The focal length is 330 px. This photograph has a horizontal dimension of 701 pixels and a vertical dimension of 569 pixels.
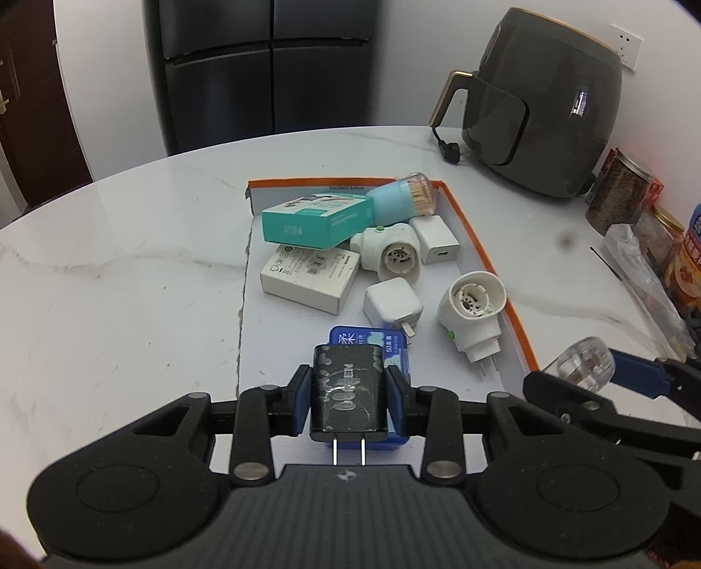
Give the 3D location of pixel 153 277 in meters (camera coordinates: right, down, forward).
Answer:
(-0.207, -0.024, 0.300)

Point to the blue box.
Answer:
(375, 338)

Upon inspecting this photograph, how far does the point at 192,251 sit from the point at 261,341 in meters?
0.144

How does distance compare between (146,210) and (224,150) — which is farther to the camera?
(224,150)

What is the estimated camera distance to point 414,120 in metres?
1.073

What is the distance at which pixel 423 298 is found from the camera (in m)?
0.305

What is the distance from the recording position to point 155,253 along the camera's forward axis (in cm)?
32.2

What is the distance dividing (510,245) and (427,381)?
0.229 m

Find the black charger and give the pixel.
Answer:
(348, 392)

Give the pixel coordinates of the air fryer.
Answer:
[543, 104]

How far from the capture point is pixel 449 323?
248mm

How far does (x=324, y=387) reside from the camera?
13.7 centimetres

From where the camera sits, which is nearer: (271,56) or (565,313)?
(565,313)

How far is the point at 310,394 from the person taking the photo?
133 mm

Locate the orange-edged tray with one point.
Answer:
(496, 272)

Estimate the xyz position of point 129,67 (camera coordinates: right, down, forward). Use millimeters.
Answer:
(-754, -797, 706)

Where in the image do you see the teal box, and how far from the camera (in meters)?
(318, 219), 0.255 meters

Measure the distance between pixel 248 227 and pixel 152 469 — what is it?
1.087ft

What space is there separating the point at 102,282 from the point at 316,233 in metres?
0.254

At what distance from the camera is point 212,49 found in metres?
0.831

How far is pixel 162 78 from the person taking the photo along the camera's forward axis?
850 millimetres

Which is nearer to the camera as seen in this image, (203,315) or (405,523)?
(405,523)
